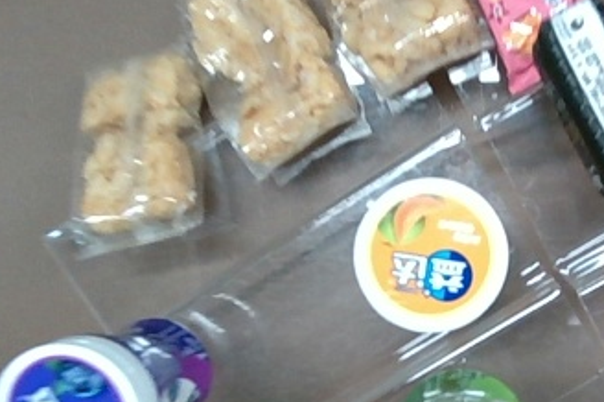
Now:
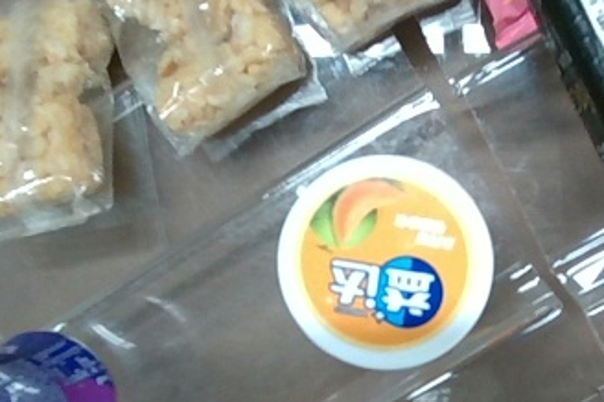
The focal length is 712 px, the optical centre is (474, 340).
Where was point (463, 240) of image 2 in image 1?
[486, 238]
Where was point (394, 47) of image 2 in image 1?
[426, 91]
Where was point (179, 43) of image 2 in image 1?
[258, 92]
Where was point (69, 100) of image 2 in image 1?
[170, 138]
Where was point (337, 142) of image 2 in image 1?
[386, 169]
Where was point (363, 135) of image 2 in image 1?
[406, 163]
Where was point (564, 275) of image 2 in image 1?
[565, 270]
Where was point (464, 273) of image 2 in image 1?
[488, 262]
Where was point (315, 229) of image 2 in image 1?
[381, 231]
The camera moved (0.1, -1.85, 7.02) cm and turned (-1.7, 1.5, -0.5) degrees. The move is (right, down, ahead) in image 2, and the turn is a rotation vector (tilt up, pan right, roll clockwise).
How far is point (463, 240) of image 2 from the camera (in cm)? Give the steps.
In image 1: (486, 238)
Lens distortion: small
Corrected for the turn = (486, 238) rotated by (1.7, -1.5, 0.5) degrees = (468, 216)
Disparity in y = 216 - 240 = -24 px
Pixels from centre = 216 - 340 = -124 px
Depth = (focal length * move down - pixels from centre * move ahead) / disparity = (712 * (-1.85) - (-124) * 7.02) / (-24) = (-1317.2 - (-870.48)) / (-24) = -446.72 / (-24) = 18.6 cm
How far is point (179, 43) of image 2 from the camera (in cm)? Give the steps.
In image 1: (258, 92)
Lens distortion: small
Corrected for the turn = (258, 92) rotated by (1.7, -1.5, 0.5) degrees = (237, 64)
Disparity in x = 237 - 179 = 58 px
Pixels from centre = 237 - 474 = -237 px
Depth = (focal length * move right - pixels from centre * move ahead) / disparity = (712 * 0.1 - (-237) * 7.02) / 58 = (71.2 - (-1663.74)) / 58 = 1734.94 / 58 = 29.9 cm
